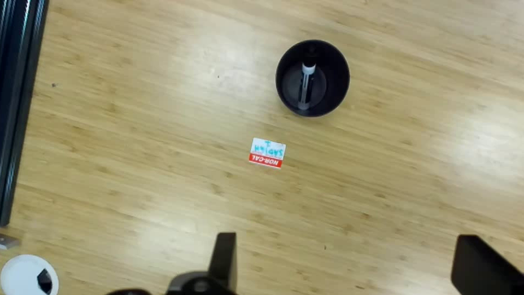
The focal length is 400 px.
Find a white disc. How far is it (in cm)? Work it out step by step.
Location: (22, 280)
Edge pixels: (0, 282), (58, 282)
Span in the image = 58 - 0 = 58 px
Actual span ≈ 9.6 cm
Depth = focal length × actual span / span in the image = 400 × 9.6 / 58 = 66.2 cm
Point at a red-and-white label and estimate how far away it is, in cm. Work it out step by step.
Location: (267, 153)
Edge pixels: (250, 149), (283, 157)
Span in the image = √((283 - 250)² + (157 - 149)²) = 34 px
Actual span ≈ 5.2 cm
Depth = focal length × actual span / span in the image = 400 × 5.2 / 34 = 61.2 cm
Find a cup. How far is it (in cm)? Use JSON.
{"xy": [334, 82], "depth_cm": 53.7}
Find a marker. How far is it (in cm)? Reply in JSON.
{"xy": [307, 85], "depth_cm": 53.4}
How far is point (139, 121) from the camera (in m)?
0.610
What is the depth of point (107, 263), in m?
0.657
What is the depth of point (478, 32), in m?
0.582
